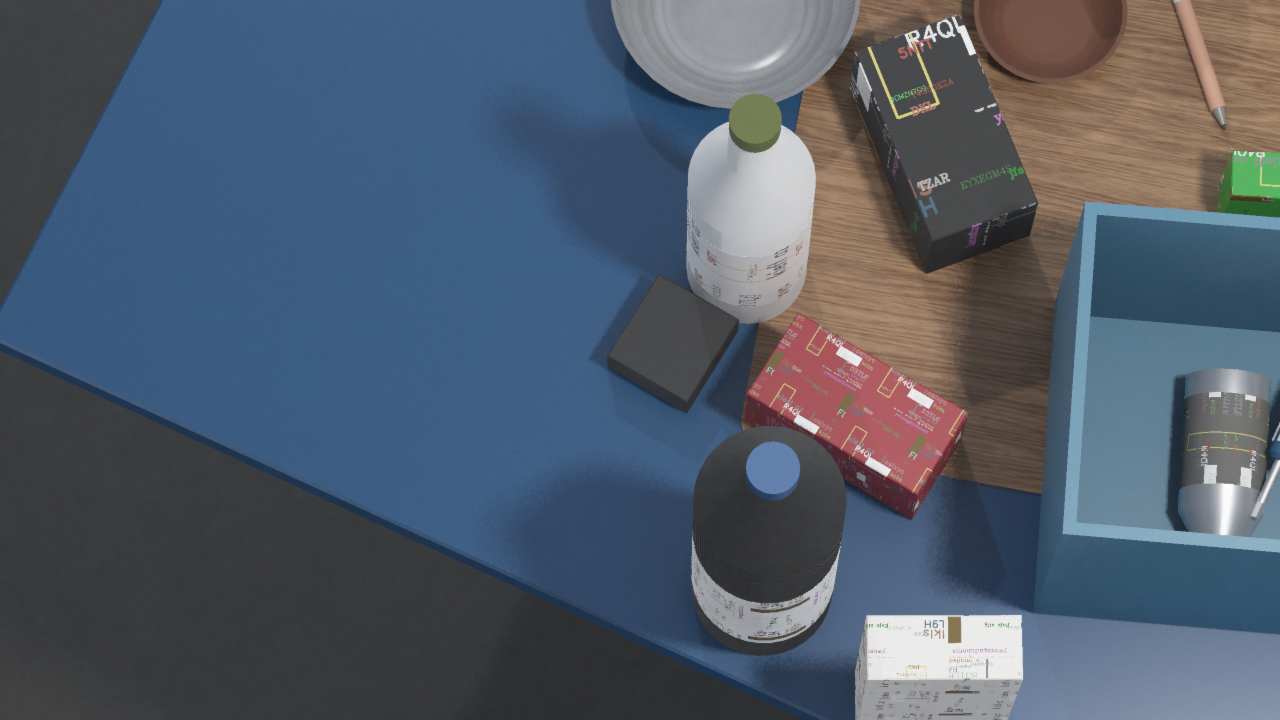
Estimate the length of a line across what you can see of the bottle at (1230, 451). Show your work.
True size ≈ 5.2 cm
Edge pixels: (1181, 449), (1266, 454)
Size in pixels = √((1266 − 1181)² + (454 − 449)²) = 85 px
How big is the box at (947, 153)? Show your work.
True size ≈ 14.7 cm
Edge pixels: (899, 35), (987, 251)
Size in pixels = √((987 − 899)² + (251 − 35)²) = 233 px
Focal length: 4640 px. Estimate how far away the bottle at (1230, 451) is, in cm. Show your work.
Depth = focal length × true size / size in pixels = 4640 × 5.2 / 85 = 283.9 cm
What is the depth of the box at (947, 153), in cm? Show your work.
Depth = focal length × true size / size in pixels = 4640 × 14.7 / 233 = 292.7 cm
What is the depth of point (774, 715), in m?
3.588
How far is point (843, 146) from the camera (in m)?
2.956
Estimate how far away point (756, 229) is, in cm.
273.9
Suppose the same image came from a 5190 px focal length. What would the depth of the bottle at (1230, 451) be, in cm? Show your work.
Depth = focal length × true size / size in pixels = 5190 × 5.2 / 85 = 317.5 cm
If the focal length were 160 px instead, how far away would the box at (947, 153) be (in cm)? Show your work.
Depth = focal length × true size / size in pixels = 160 × 14.7 / 233 = 10.1 cm
